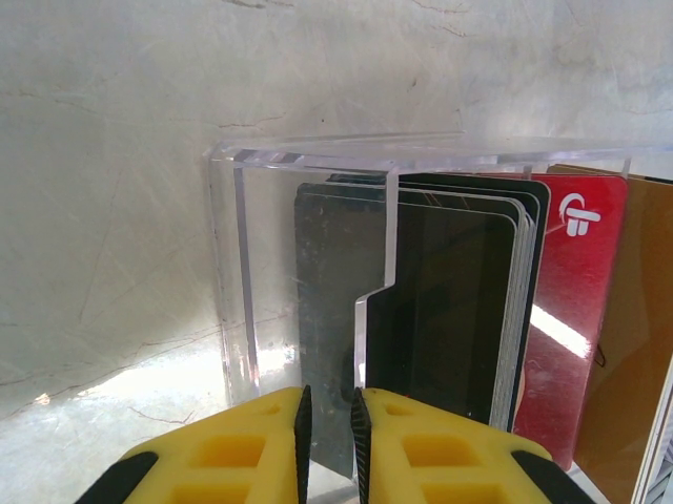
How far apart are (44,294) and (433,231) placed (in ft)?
0.278

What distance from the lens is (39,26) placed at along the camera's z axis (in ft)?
0.246

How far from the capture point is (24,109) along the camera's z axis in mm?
77

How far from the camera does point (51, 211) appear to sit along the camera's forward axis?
0.083 m

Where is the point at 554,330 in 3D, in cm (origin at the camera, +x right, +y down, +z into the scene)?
(5.5, 1.9, 10.0)

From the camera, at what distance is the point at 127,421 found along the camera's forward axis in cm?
10.4

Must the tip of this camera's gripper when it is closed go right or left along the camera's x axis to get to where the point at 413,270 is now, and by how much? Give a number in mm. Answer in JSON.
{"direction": "right", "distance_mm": 19}

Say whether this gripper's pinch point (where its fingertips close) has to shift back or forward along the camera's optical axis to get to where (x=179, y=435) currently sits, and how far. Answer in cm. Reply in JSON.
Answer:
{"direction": "back", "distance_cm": 2.6}

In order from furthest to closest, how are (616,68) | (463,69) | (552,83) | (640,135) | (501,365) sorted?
(640,135), (616,68), (552,83), (463,69), (501,365)

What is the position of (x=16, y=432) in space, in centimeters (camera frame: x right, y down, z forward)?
(-6.9, 3.9, 9.0)

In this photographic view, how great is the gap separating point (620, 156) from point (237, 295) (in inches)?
8.40

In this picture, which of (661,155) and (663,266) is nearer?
(663,266)

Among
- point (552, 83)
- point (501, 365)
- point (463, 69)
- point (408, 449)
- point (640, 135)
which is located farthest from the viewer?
point (640, 135)

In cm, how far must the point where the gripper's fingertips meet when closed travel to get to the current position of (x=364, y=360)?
1.3

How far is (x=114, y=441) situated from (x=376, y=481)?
75mm

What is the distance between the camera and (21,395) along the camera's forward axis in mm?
89

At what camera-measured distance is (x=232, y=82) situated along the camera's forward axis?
0.319 ft

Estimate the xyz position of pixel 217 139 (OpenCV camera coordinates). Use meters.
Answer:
(-0.027, -0.027, 0.099)

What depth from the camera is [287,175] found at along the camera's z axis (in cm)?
10.9

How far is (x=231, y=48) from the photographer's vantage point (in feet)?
0.312

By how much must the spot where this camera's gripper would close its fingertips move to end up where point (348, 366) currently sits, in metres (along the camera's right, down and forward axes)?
(0.004, -0.008, 0.007)

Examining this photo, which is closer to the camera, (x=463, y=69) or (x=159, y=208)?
(x=159, y=208)

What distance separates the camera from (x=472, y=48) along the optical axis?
0.139m

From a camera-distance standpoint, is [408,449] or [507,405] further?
[507,405]

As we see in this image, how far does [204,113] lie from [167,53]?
0.56 inches

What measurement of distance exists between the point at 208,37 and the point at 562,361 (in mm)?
114

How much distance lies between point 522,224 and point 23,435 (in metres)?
0.116
